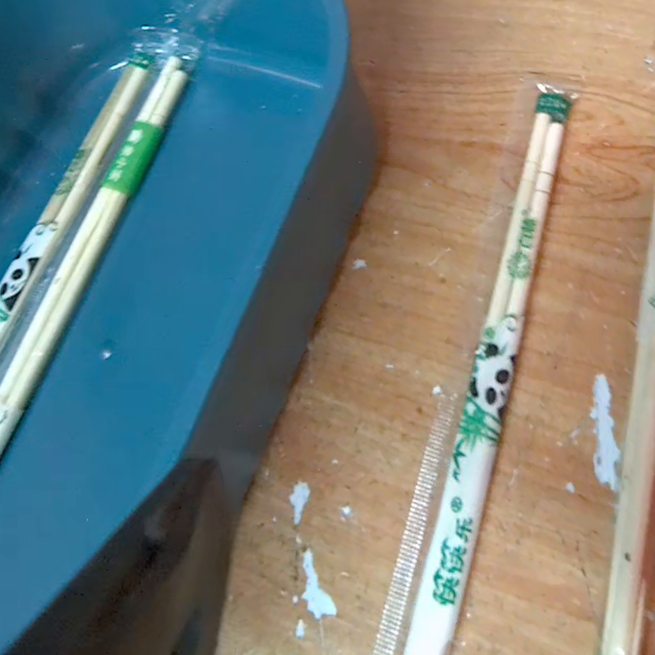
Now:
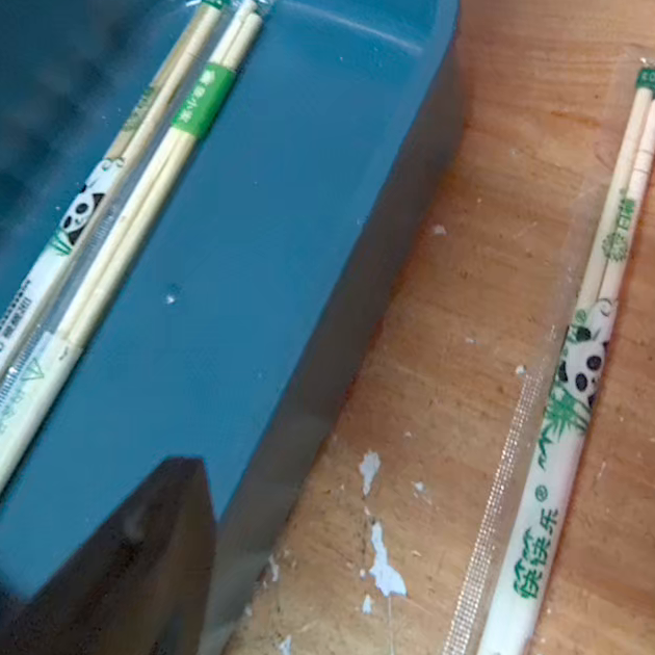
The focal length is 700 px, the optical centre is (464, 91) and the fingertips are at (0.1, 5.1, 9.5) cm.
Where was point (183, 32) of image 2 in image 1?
[111, 94]
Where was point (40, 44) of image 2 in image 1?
out of view
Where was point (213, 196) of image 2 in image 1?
[145, 251]
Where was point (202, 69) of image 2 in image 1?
[130, 128]
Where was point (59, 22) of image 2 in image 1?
out of view
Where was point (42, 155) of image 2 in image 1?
out of view
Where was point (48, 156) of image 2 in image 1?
out of view
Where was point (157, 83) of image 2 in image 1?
[87, 146]
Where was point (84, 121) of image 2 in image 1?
[18, 188]
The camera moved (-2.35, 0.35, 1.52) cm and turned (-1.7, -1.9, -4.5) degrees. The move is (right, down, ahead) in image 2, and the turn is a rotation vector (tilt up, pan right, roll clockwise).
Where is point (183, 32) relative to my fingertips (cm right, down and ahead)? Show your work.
Match in image 1: (111, 94)
Lens distortion: small
Without the rotation = (111, 94) rotated by (1.7, 1.9, 4.5) degrees = (141, 47)
Shift in x = 141 - 183 = -42 px
Pixels from centre = 141 - 464 = -323 px
Depth = (focal length · move right - pixels from centre · move ahead) / shift = (700 · (-2.35) - (-323) · 1.52) / (-42) = (-1645 - (-490.96)) / (-42) = -1154.04 / (-42) = 27.5 cm
Right of the camera ≈ -11.0 cm
Down from the camera ≈ -2.1 cm
From the fingertips = (right, down, depth) - fingertips = (-11.0, -2.1, 27.5) - (0.1, 5.1, 9.5) = (-11.1, -7.2, 18.0) cm
Between the fingers? no
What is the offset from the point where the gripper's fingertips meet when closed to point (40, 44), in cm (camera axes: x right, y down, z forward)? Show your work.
Match in image 1: out of view, so can't triangulate
Depth ≈ 24.9 cm
Right of the camera = (x - centre x) · depth / focal length = (40 - 464) · 24.9 / 700 = -15.1 cm
Down from the camera = (y - centre y) · depth / focal length = (44 - 91) · 24.9 / 700 = -1.7 cm
From the fingertips = (right, down, depth) - fingertips = (-15.1, -1.7, 24.9) - (0.1, 5.1, 9.5) = (-15.2, -6.8, 15.4) cm
Between the fingers? no
